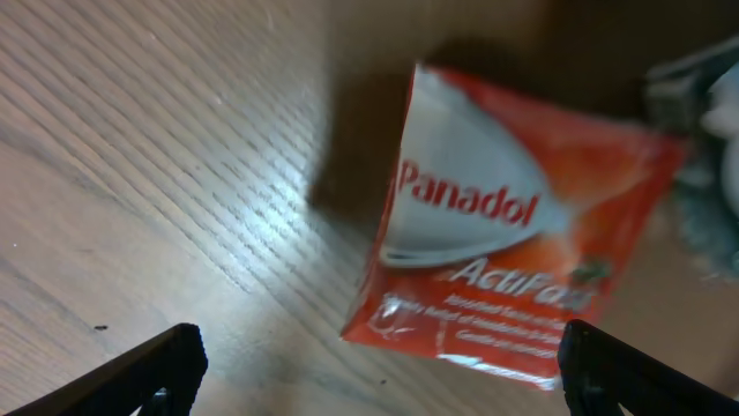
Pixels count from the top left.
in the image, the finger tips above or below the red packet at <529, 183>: below
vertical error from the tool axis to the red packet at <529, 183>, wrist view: 37mm up
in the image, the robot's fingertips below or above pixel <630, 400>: above
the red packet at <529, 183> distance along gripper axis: 16mm
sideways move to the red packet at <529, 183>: 40mm right
